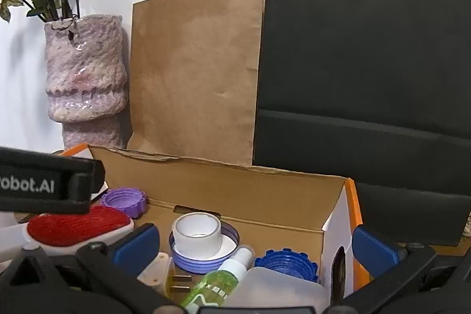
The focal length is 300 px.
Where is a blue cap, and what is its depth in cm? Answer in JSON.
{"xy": [286, 263], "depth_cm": 23.5}
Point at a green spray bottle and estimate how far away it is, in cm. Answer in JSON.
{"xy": [216, 287], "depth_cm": 19.5}
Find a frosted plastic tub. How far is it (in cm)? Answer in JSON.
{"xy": [276, 287], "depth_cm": 17.8}
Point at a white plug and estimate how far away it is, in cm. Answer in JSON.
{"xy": [160, 271], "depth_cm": 20.0}
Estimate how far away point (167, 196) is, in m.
0.341
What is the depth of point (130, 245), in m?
0.097
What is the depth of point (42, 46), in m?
0.471
